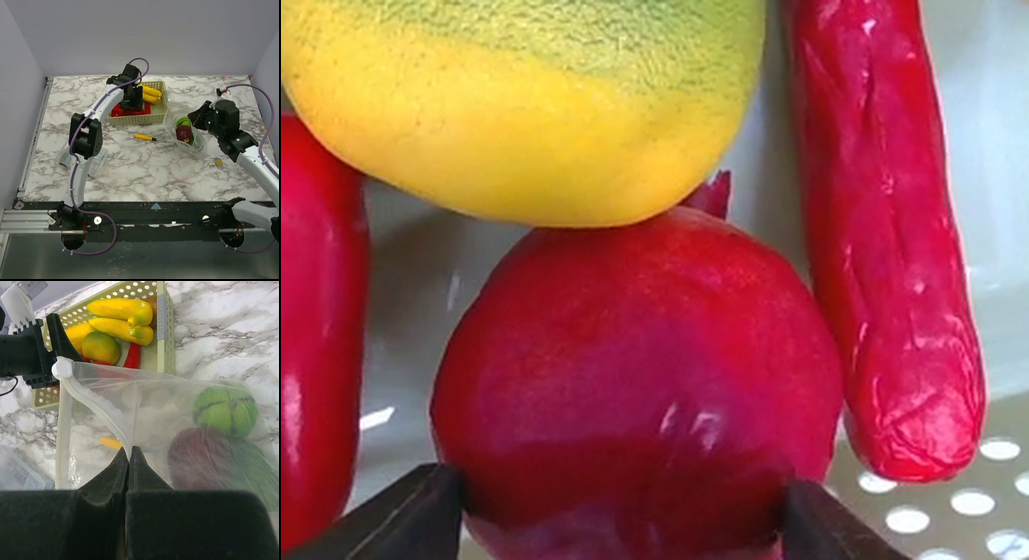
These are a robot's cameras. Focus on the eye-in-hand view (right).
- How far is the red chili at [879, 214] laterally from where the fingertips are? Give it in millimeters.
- Close to 49mm right.
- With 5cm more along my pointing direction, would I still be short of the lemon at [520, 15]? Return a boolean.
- False
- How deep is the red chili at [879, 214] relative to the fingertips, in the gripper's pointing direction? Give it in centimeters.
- It's 5.3cm.
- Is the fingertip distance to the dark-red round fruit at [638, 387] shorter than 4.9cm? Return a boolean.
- True
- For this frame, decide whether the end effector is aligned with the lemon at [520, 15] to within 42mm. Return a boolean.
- False
